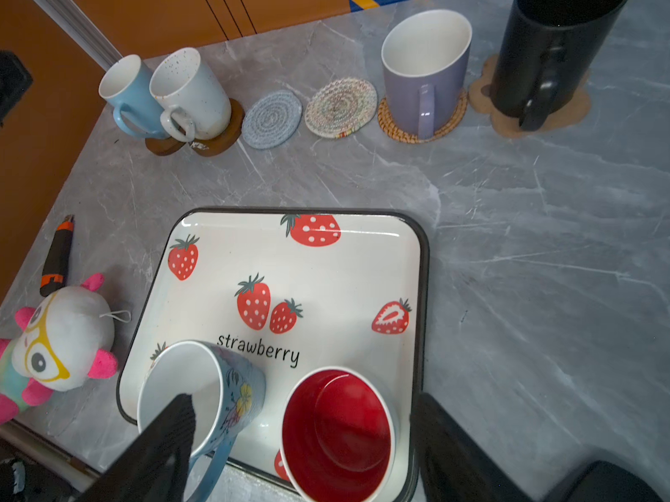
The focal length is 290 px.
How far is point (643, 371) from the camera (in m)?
0.221
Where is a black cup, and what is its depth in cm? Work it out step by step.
Pixel: (557, 32)
Endpoints: (506, 26), (585, 71)
Size in the image = √((585 - 506)² + (71 - 26)²) = 91 px
Real size ≈ 8.2 cm
Depth = focal length × real size / size in the image = 290 × 8.2 / 91 = 26.1 cm
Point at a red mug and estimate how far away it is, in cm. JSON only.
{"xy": [337, 451], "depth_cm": 26.0}
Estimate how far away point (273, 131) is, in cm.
44.2
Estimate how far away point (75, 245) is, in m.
0.519
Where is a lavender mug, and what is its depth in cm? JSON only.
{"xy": [424, 48], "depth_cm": 33.0}
